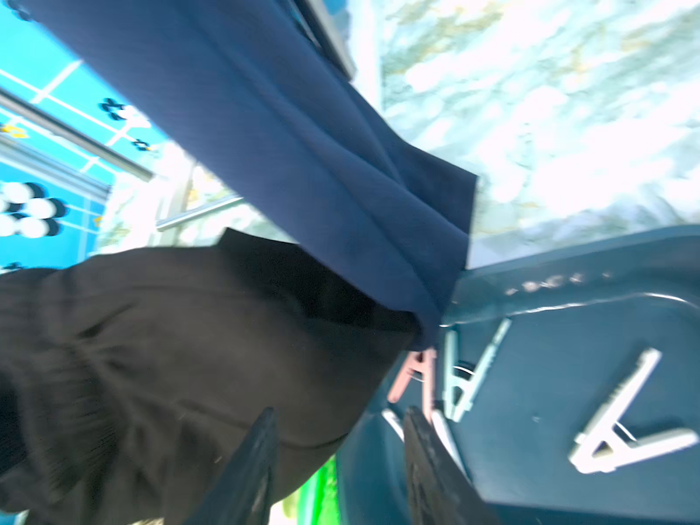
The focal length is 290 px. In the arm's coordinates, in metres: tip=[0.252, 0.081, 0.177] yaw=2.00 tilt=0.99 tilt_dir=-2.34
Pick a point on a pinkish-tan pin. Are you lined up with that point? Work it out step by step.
Pinkish-tan pin: pixel (408, 371)
Where the gripper would land if lowered vertically: (435, 411)
Gap right in the picture ≈ -0.015 m
Gap up in the picture ≈ 0.027 m
Picture right, in the arm's axes = (cos(yaw), sin(yaw)) = (cos(2.00), sin(2.00)) = (-0.416, 0.909)
Picture up, in the arm's axes = (-sin(yaw), cos(yaw)) = (-0.909, -0.416)
Move = gap right × picture right + gap up × picture up = -0.015 × (-0.416, 0.909) + 0.027 × (-0.909, -0.416) = (-0.018, -0.025) m
New position = tip + move = (0.252, 0.081) + (-0.018, -0.025) = (0.234, 0.056) m
Distance to move = √((-0.018)² + (-0.025)²) = 0.031 m
Lined up (within 0.02 m)? 0.031 ≥ 0.02, so no
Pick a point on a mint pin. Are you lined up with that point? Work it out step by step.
Mint pin: pixel (448, 382)
Where the gripper would land if lowered vertically: (435, 411)
Gap right in the picture ≈ 0.013 m
Gap up in the picture ≈ 0.018 m
Picture right, in the arm's axes = (cos(yaw), sin(yaw)) = (cos(2.00), sin(2.00)) = (-0.416, 0.909)
Picture up, in the arm's axes = (-sin(yaw), cos(yaw)) = (-0.909, -0.416)
Move = gap right × picture right + gap up × picture up = 0.013 × (-0.416, 0.909) + 0.018 × (-0.909, -0.416) = (-0.022, 0.004) m
New position = tip + move = (0.252, 0.081) + (-0.022, 0.004) = (0.230, 0.085) m
Distance to move = √((-0.022)² + 0.004²) = 0.022 m
Lined up (within 0.02 m)? 0.022 ≥ 0.02, so no
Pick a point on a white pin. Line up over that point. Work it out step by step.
White pin: pixel (620, 400)
Where the gripper would land if lowered vertically: (435, 411)
Gap right in the picture ≈ 0.108 m
Gap up in the picture ≈ 0.008 m
Picture right, in the arm's axes = (cos(yaw), sin(yaw)) = (cos(2.00), sin(2.00)) = (-0.416, 0.909)
Picture up, in the arm's axes = (-sin(yaw), cos(yaw)) = (-0.909, -0.416)
Move = gap right × picture right + gap up × picture up = 0.108 × (-0.416, 0.909) + 0.008 × (-0.909, -0.416) = (-0.052, 0.095) m
New position = tip + move = (0.252, 0.081) + (-0.052, 0.095) = (0.200, 0.176) m
Distance to move = √((-0.052)² + 0.095²) = 0.108 m
Lined up before moving (within 0.02 m)? 0.108 ≥ 0.02, so no
